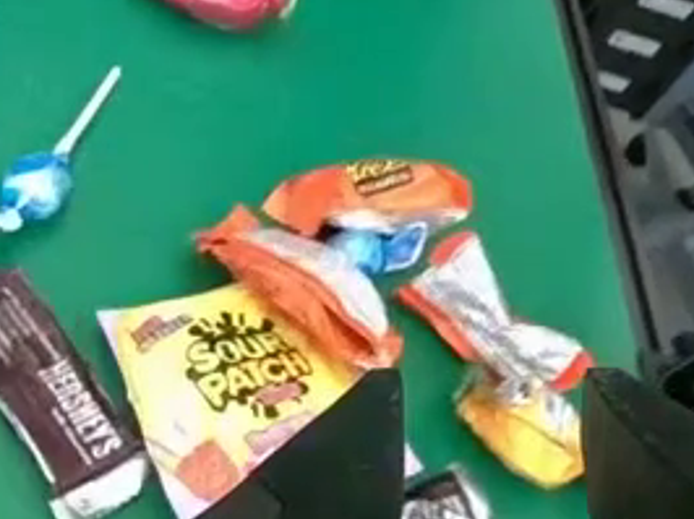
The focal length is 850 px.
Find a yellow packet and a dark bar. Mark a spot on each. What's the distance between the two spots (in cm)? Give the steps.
Yellow packet: pixel (217, 379), depth ≈ 25.2 cm
Dark bar: pixel (32, 397), depth ≈ 23.0 cm
Gap in the image plane ≈ 4.7 cm
Depth gap = 25.2 − 23.0 = 2.2 cm
Straight-line distance = √(gap in the image plane² + depth gap²) = √(4.7² + 2.2²) = 5.2 cm
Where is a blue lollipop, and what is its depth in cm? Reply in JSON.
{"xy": [43, 186], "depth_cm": 26.1}
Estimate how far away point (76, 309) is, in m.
0.260
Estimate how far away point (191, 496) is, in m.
0.231
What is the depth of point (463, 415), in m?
0.281
